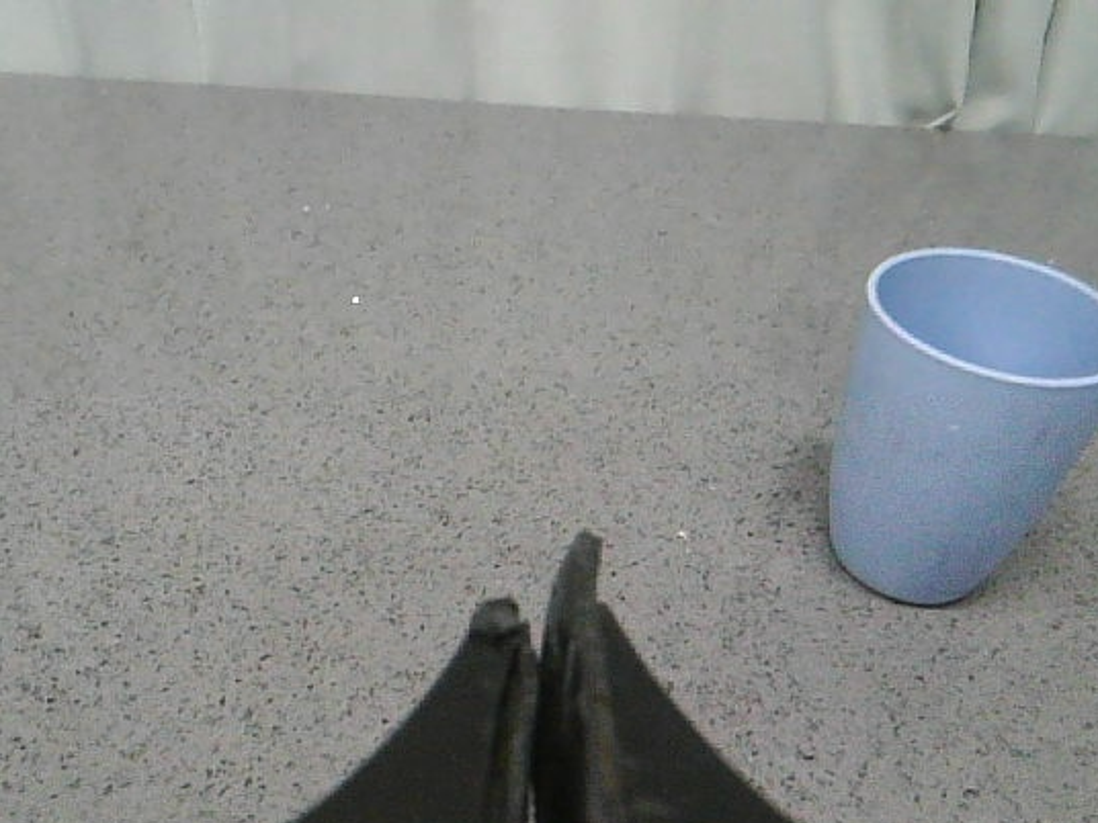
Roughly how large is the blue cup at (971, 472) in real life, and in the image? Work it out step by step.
Actual size ≈ 11.9 cm
Opposite edges: (945, 603), (1016, 258)
Size in pixels = √((1016 - 945)² + (603 - 258)²) = 352 px
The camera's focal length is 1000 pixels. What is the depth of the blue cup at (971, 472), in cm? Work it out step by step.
Distance = focal length · actual size / size in pixels = 1000 · 11.9 / 352 = 33.8 cm
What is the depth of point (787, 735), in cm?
31.1
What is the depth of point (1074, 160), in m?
0.70
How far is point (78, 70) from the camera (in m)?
0.71
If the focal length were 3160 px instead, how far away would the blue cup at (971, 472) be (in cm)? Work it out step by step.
Distance = focal length · actual size / size in pixels = 3160 · 11.9 / 352 = 106.8 cm
